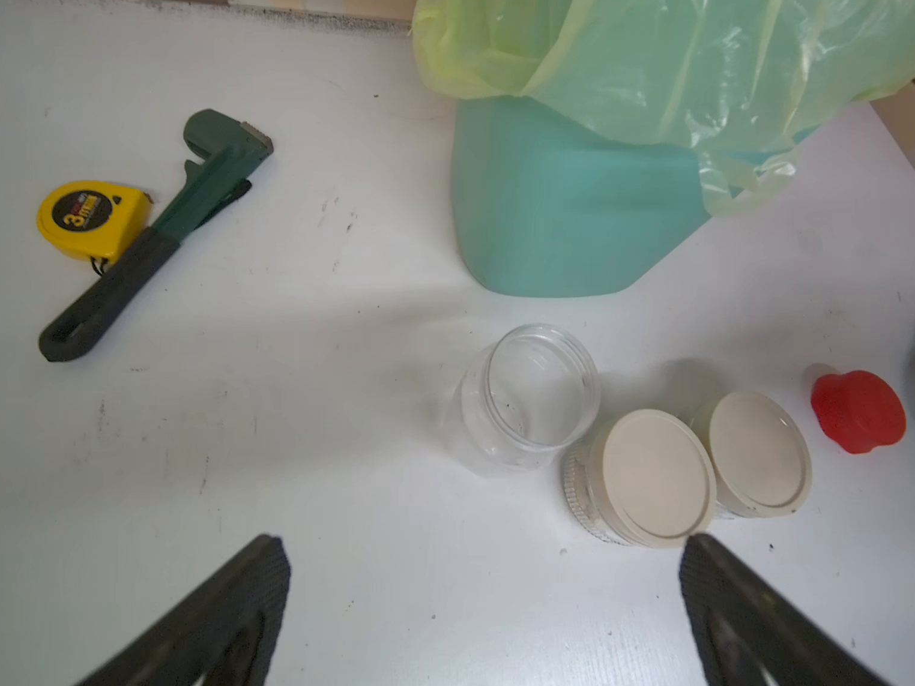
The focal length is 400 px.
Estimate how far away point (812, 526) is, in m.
0.340
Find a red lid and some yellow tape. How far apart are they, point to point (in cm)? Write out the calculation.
Red lid: at (858, 410), depth ≈ 35.7 cm
Yellow tape: at (91, 218), depth ≈ 29.1 cm
Difference in the image plane ≈ 63.5 cm
Depth difference = 35.7 - 29.1 = 6.6 cm
Distance = √(difference in the image plane² + depth difference²) = √(63.5² + 6.6²) = 63.8 cm
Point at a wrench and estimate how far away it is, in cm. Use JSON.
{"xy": [160, 230], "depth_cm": 30.8}
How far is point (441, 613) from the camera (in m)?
0.264
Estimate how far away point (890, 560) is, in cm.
34.3
